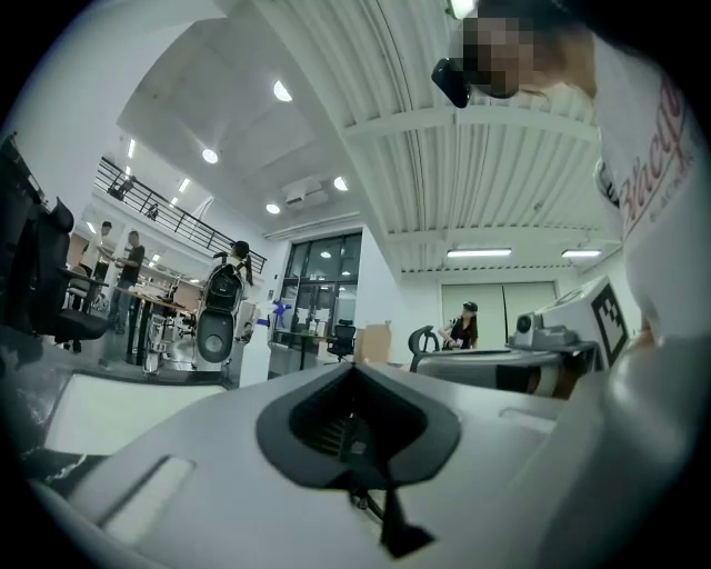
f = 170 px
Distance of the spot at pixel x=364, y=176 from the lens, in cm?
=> 165.2 cm
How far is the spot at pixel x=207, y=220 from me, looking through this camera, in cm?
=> 452.2 cm
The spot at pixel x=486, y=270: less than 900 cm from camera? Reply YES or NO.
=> YES
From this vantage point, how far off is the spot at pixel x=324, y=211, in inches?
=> 224.2 in
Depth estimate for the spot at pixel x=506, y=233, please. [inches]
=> 84.3 in
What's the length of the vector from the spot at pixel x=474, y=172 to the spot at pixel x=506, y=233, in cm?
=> 136.6 cm
